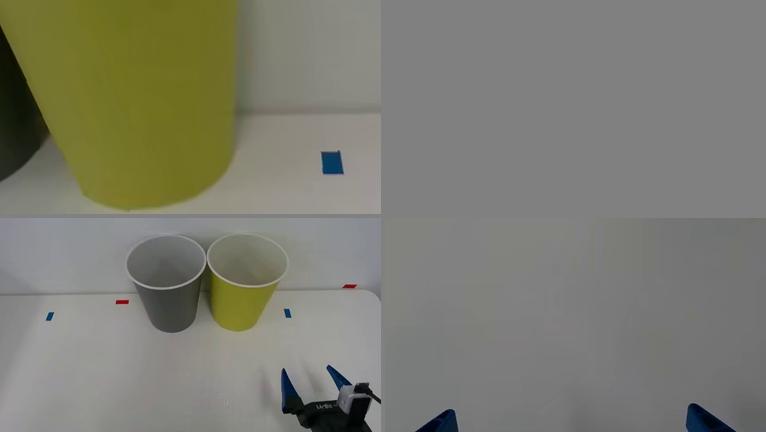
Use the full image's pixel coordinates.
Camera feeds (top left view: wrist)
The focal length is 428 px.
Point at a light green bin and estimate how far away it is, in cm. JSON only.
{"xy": [132, 48], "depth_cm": 27.3}
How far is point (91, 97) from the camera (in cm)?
29.4
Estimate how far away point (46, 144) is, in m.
0.455
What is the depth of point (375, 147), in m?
0.424
